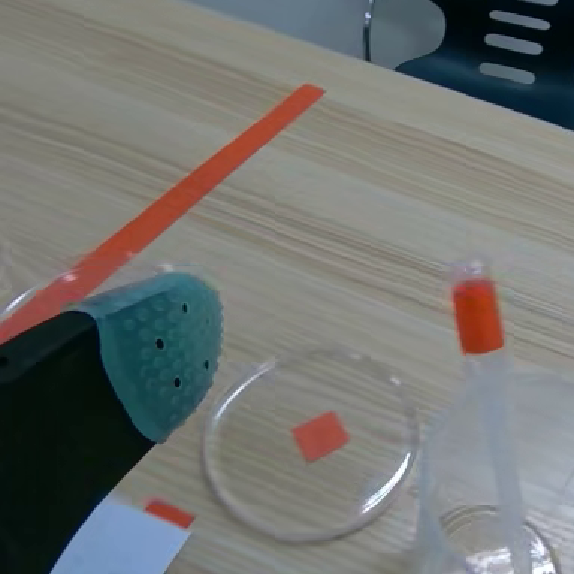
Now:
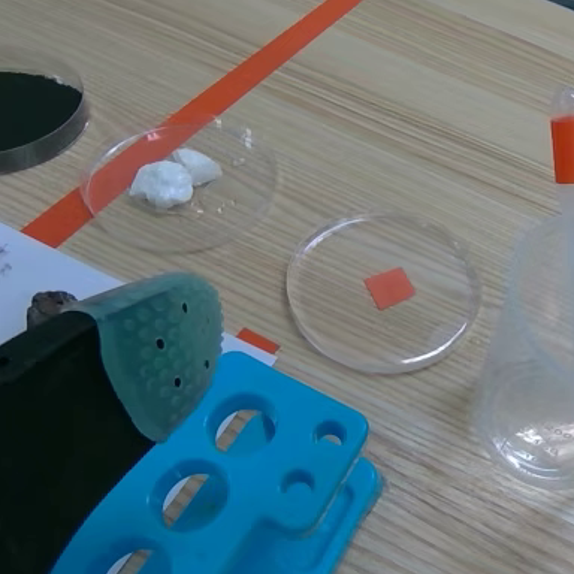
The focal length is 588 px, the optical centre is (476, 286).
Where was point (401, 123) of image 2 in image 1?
[336, 244]
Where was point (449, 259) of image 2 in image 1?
[385, 396]
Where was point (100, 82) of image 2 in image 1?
[15, 223]
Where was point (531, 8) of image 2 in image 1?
[472, 111]
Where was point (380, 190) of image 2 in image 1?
[312, 322]
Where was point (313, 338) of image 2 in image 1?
[232, 505]
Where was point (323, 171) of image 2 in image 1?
[251, 305]
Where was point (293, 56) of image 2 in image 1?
[224, 179]
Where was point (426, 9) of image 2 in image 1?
[365, 120]
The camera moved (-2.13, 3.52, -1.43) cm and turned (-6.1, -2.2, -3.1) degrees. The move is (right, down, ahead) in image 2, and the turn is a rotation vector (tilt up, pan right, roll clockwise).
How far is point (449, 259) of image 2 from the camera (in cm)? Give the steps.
In image 1: (385, 396)
Lens distortion: small
With the camera's turn undone = (385, 396) rotated by (6.1, 2.2, 3.1) degrees = (405, 327)
Disparity in y = 327 - 259 = 68 px
Pixels from centre = 327 - 286 = 41 px
Depth = (focal length * move down - pixels from centre * move ahead) / disparity = (588 * 3.52 - 41 * (-1.43)) / 68 = (2069.76 - (-58.63)) / 68 = 2128.39 / 68 = 31.3 cm
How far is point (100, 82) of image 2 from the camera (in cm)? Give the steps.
In image 1: (15, 223)
Lens distortion: too large to triangulate
Depth ≈ 33.5 cm
